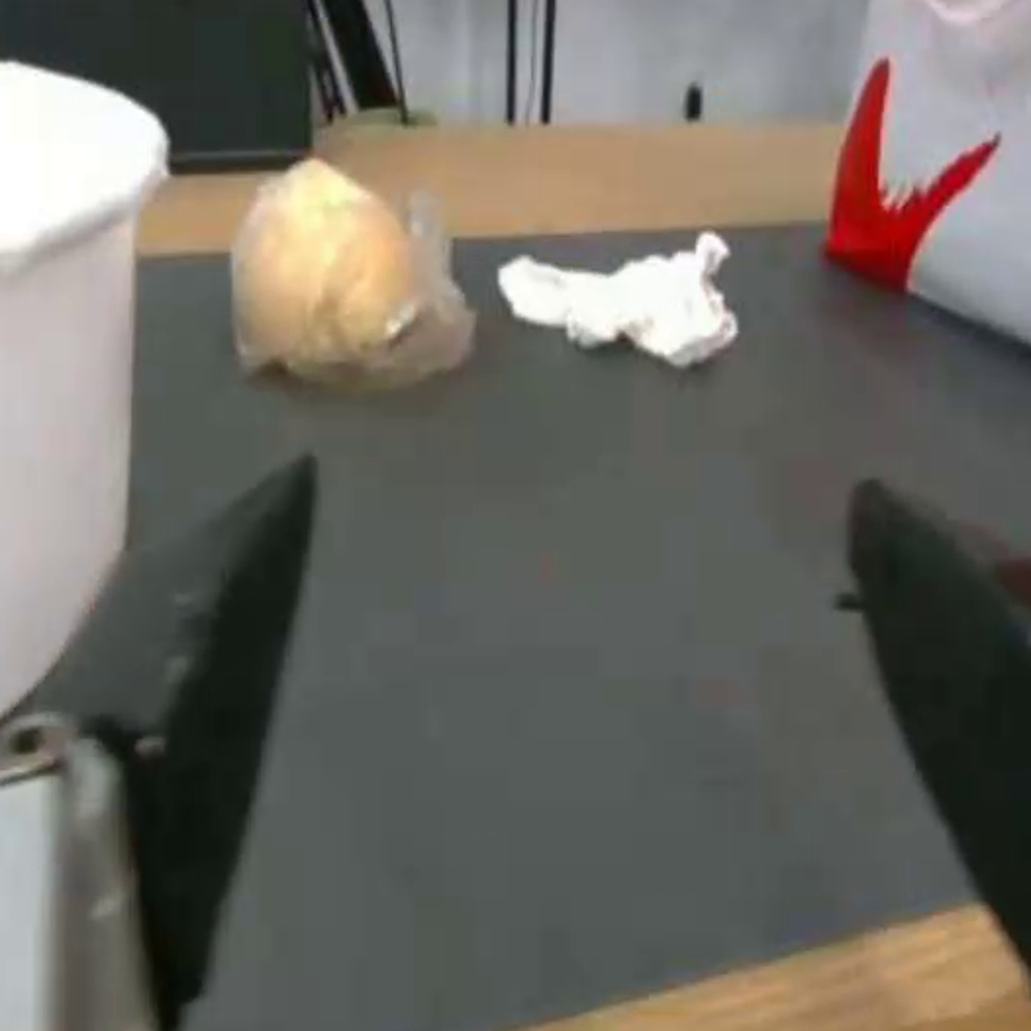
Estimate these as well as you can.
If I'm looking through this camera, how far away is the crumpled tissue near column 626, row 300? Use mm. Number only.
419
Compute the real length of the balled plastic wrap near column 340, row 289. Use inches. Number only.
4
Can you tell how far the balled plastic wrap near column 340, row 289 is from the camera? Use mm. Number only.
374
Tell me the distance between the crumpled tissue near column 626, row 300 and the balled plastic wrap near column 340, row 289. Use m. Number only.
0.13
